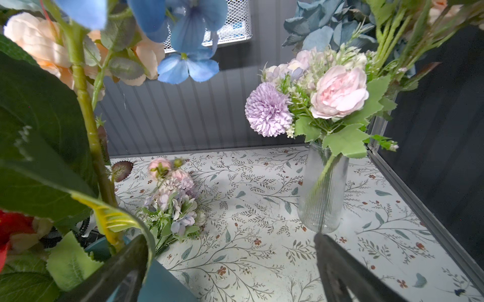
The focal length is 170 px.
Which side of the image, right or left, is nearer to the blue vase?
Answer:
left
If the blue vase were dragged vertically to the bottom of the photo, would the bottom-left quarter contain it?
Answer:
yes
